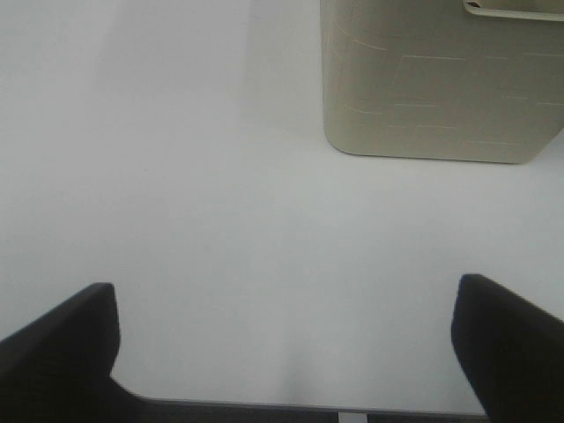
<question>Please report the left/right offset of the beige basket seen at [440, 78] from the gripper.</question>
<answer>The TCP must translate sideways to align with the beige basket seen at [440, 78], by 4.7 inches to the right.</answer>
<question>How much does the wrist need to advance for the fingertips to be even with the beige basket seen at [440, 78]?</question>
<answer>Along where the gripper points, the separation between its tips and the beige basket seen at [440, 78] is 9.0 inches.</answer>
